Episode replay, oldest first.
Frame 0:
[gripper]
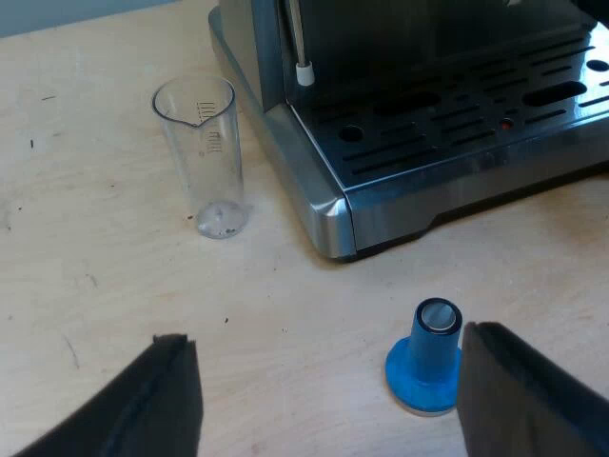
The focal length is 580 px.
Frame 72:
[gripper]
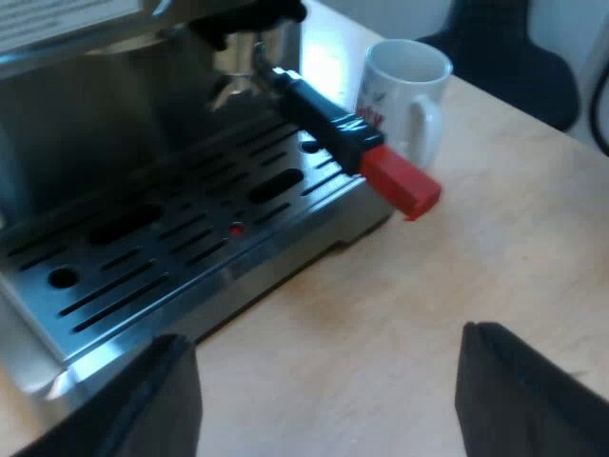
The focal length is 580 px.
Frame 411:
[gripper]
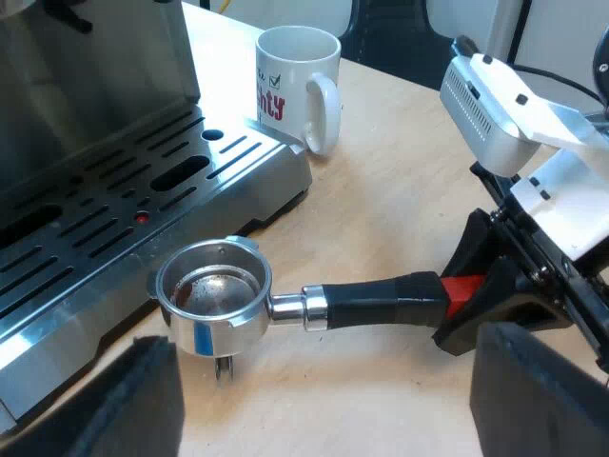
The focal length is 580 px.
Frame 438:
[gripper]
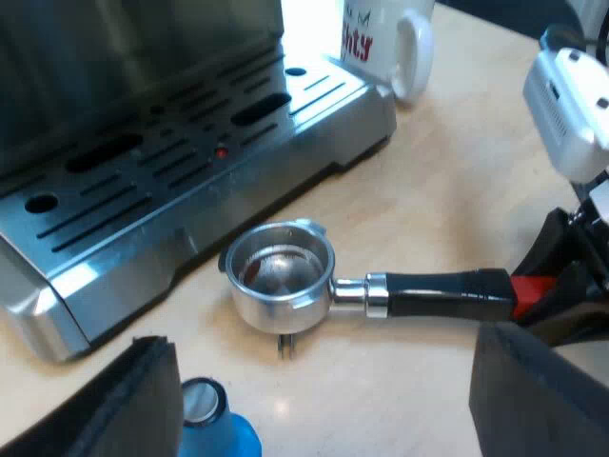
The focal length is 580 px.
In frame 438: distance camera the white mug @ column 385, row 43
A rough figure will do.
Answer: 51 cm
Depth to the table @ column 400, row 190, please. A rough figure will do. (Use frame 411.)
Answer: 54 cm
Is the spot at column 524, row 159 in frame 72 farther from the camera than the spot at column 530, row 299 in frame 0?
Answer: yes
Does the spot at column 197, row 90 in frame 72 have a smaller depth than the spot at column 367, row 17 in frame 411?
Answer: yes
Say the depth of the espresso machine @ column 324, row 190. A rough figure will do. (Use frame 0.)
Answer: 39 cm
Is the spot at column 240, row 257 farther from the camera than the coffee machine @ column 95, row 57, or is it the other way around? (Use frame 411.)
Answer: the coffee machine @ column 95, row 57
